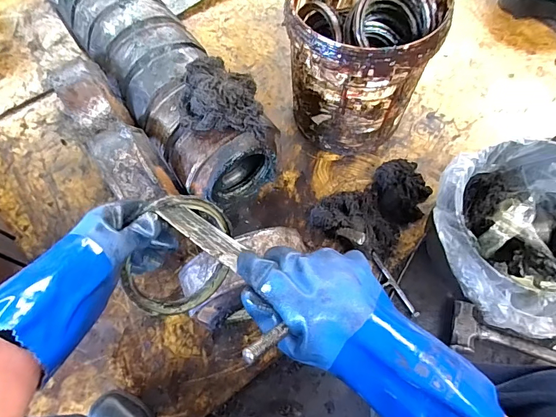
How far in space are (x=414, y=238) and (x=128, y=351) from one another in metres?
0.674

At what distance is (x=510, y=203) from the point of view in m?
0.797

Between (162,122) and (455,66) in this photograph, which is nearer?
(162,122)

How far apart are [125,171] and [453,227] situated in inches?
24.40

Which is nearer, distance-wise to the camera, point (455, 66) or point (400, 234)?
point (400, 234)

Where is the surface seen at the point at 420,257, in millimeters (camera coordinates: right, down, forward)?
(320, 111, 861)

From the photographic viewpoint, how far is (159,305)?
49.2cm

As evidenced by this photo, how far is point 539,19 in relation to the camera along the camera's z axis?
1.134 metres

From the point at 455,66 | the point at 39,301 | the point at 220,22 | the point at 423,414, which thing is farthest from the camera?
the point at 220,22

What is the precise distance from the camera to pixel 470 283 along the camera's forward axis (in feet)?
2.269

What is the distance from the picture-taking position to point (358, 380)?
0.288 m

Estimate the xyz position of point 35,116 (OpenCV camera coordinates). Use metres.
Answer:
(-0.695, -0.263, 1.073)

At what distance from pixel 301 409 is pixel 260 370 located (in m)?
0.107

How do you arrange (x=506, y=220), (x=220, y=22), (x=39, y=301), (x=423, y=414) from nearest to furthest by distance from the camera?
1. (x=423, y=414)
2. (x=39, y=301)
3. (x=506, y=220)
4. (x=220, y=22)

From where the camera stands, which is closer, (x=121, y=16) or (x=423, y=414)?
(x=423, y=414)

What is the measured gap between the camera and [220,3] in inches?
47.52

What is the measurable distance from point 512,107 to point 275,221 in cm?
69.2

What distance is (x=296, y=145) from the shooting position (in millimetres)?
991

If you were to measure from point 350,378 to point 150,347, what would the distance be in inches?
24.62

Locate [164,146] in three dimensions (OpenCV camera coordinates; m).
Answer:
(-0.231, -0.126, 0.770)

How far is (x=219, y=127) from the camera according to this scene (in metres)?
0.712

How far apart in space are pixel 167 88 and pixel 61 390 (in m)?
0.657

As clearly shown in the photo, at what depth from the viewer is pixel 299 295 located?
29.3cm
